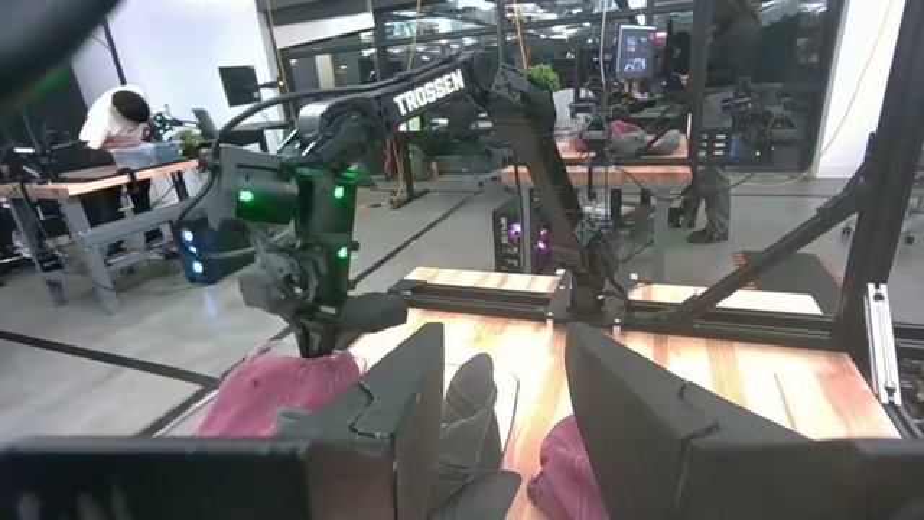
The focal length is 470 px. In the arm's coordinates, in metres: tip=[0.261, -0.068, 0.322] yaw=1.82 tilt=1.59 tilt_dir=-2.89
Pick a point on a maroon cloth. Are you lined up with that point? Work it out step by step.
Maroon cloth: at (563, 490)
Where the gripper would land if it went straight down: below the image
Gap right in the image ~ 0.055 m
Gap up in the image ~ 0.236 m
Image right, in the arm's axes = (cos(yaw), sin(yaw)) = (cos(1.82), sin(1.82)) = (-0.247, 0.969)
Image up, in the arm's axes = (-sin(yaw), cos(yaw)) = (-0.969, -0.247)
Move = gap right * image right + gap up * image up = 0.055 * (-0.247, 0.969) + 0.236 * (-0.969, -0.247) = (-0.242, -0.005) m
Goal = tip + move = (0.261, -0.068) + (-0.242, -0.005) = (0.019, -0.073) m
Length of the move = sqrt((-0.242)**2 + (-0.005)**2) = 0.242 m
Lined up (within 0.02 m)? 0.242 >= 0.02, so no
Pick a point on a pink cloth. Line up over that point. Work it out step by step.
Pink cloth: at (275, 382)
Where the gripper would land if it went straight down: below the image
Gap right in the image ~ -0.212 m
Gap up in the image ~ 0.292 m
Image right, in the arm's axes = (cos(yaw), sin(yaw)) = (cos(1.82), sin(1.82)) = (-0.247, 0.969)
Image up, in the arm's axes = (-sin(yaw), cos(yaw)) = (-0.969, -0.247)
Move = gap right * image right + gap up * image up = -0.212 * (-0.247, 0.969) + 0.292 * (-0.969, -0.247) = (-0.231, -0.278) m
Goal = tip + move = (0.261, -0.068) + (-0.231, -0.278) = (0.030, -0.346) m
Length of the move = sqrt((-0.231)**2 + (-0.278)**2) = 0.361 m
Already lined up (within 0.02 m)? 0.361 >= 0.02, so no
